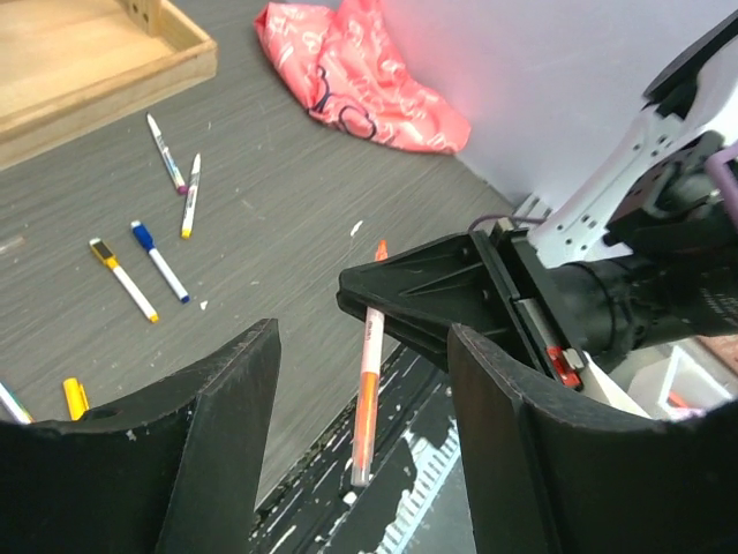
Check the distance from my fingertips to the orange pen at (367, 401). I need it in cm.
7.7 centimeters
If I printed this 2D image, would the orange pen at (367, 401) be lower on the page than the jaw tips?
yes
